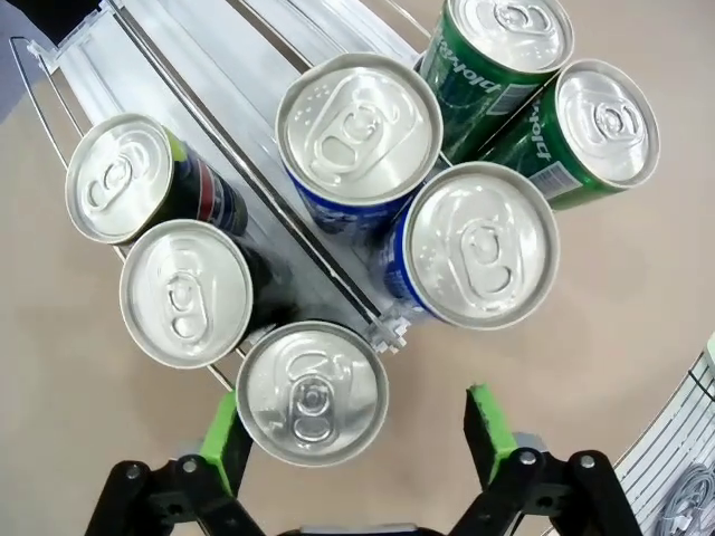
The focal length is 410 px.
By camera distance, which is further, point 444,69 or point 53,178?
point 53,178

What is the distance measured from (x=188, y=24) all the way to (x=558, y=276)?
1.112ft

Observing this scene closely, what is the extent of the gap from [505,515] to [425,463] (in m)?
0.201

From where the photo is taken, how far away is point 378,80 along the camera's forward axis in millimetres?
120

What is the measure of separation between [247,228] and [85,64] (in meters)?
0.213

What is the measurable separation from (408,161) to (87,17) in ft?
1.136

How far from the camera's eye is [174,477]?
90 millimetres

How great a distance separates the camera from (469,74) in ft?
0.441

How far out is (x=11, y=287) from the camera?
0.246 m

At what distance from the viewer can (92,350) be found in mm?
249

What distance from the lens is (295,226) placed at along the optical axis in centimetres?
25.3

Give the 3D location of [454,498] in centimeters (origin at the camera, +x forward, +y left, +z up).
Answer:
(25.8, -7.0, -16.7)

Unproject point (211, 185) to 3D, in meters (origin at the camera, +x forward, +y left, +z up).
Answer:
(0.173, 0.067, 0.039)

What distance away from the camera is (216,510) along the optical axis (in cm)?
7.7

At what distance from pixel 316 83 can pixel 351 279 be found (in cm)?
14.9

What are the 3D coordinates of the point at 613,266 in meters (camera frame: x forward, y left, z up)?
(0.267, -0.196, 0.004)

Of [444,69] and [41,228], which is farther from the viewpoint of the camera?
[41,228]

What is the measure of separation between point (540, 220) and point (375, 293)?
0.144m

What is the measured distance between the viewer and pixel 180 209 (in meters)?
0.147

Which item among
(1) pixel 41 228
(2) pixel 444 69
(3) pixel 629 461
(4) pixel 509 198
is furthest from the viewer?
(3) pixel 629 461

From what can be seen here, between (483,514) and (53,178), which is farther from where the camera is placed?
(53,178)

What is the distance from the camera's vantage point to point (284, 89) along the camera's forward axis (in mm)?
254

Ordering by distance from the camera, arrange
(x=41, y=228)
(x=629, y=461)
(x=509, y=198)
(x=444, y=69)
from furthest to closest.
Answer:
(x=629, y=461) > (x=41, y=228) > (x=444, y=69) > (x=509, y=198)
